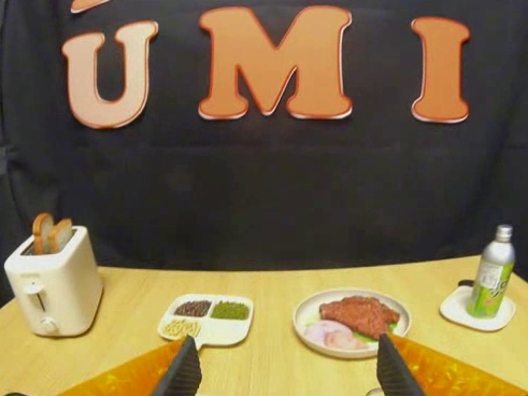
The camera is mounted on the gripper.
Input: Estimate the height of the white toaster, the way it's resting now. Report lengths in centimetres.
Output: 17 centimetres
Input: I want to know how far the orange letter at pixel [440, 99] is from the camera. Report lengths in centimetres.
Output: 77 centimetres
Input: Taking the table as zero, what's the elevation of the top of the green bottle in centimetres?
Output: 18 centimetres
